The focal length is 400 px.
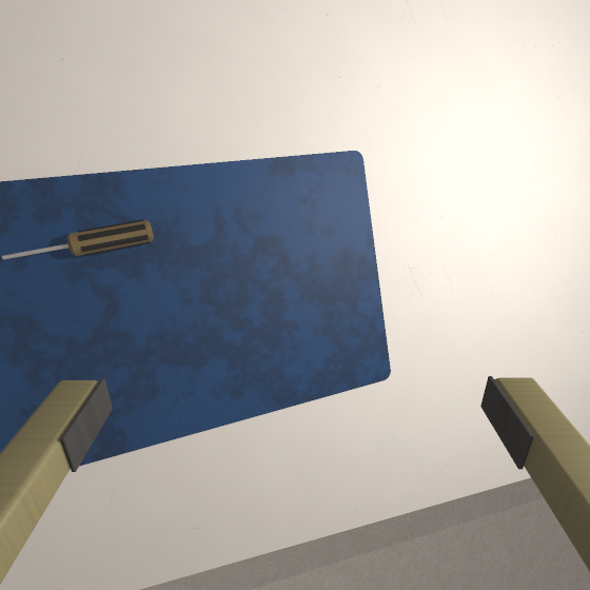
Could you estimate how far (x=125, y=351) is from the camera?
15.84 inches

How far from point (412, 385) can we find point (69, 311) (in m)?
0.400

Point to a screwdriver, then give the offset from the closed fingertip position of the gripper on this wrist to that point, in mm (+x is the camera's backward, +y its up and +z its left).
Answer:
[101,239], offset (-251, 79, 178)

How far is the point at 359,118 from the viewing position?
46.4cm

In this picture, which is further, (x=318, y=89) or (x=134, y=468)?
(x=318, y=89)

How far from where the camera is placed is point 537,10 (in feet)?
1.741

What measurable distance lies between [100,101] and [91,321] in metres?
0.210

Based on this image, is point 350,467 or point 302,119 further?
point 350,467

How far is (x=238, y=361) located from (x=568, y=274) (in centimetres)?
48.9

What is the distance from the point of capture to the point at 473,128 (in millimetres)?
513

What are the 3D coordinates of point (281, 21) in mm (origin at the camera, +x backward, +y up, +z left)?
(-428, 291, 14)

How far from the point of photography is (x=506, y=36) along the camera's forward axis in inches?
20.41

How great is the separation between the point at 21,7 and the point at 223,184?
0.747 ft

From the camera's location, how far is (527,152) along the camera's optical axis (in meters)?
0.542

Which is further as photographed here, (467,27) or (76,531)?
(467,27)

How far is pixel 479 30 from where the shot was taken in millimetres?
505

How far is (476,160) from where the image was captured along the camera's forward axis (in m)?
0.518

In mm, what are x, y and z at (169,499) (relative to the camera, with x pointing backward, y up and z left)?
(-428, -218, 134)
